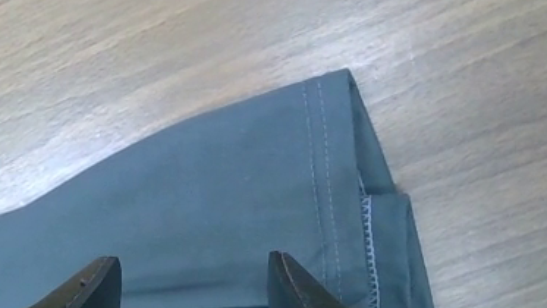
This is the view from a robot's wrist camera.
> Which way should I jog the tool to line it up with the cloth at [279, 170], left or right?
right
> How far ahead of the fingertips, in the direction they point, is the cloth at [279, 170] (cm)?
8.4
